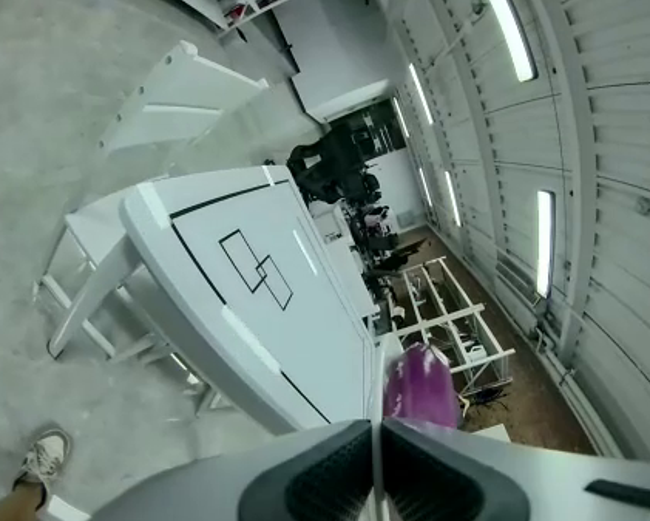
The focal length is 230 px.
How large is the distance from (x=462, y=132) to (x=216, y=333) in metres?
4.820

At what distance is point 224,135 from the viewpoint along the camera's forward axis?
204.7 cm

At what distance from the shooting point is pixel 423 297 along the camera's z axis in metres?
4.031

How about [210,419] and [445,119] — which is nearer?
[210,419]

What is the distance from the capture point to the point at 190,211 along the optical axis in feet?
1.000

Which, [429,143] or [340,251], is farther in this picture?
[429,143]

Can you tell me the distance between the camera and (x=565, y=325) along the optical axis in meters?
1.709

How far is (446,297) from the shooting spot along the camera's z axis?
150.29 inches

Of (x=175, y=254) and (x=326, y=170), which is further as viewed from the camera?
(x=326, y=170)

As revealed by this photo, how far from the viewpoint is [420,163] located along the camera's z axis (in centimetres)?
464.5

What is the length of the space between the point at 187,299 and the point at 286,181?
512mm

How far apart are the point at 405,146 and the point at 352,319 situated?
4.950 m

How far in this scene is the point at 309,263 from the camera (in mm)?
630

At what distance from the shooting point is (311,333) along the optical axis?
48.4 cm

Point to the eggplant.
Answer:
(420,382)

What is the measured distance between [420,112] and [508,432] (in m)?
5.688

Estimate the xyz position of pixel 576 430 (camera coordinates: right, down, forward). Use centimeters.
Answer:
(270.0, 174.7, 117.2)

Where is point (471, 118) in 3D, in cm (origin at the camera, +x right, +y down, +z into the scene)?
(194.0, -212.6, 275.5)
